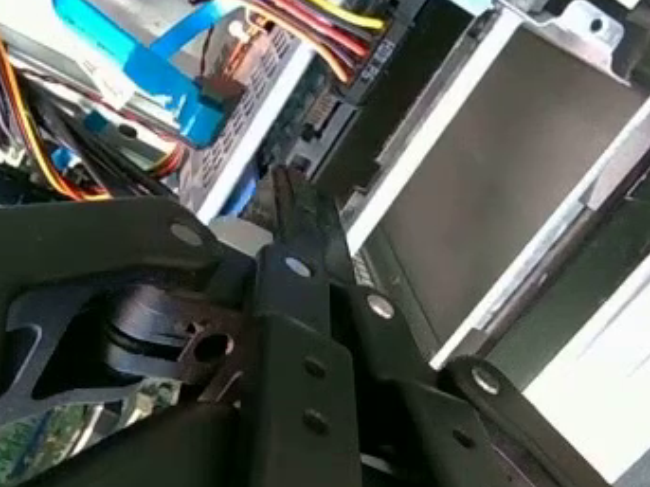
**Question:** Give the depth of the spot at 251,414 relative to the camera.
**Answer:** about 8.5 cm

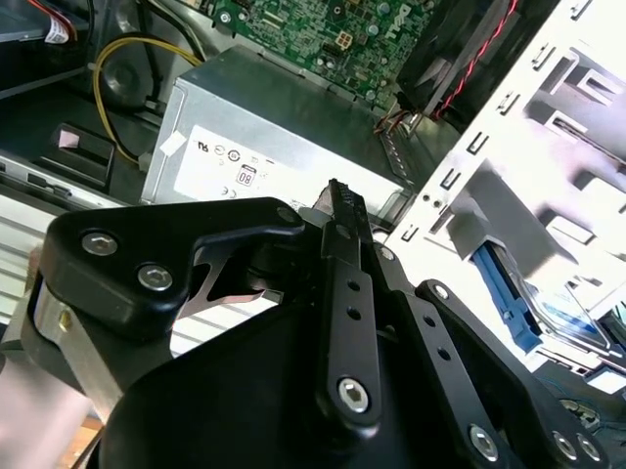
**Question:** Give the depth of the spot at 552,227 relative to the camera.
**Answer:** about 38.6 cm

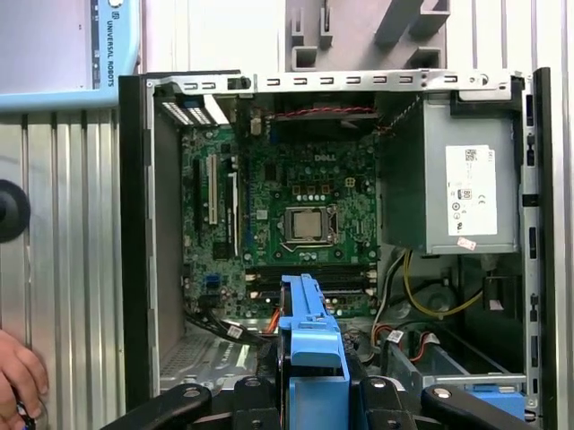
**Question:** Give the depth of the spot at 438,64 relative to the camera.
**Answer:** about 41.9 cm

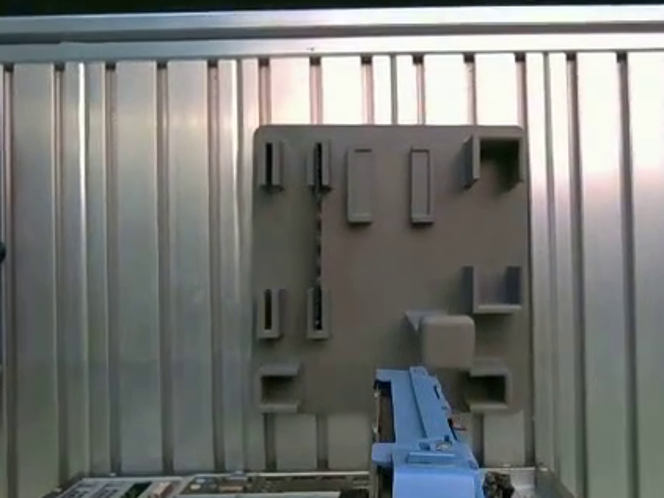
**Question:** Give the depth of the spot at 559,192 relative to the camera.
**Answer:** about 46.6 cm

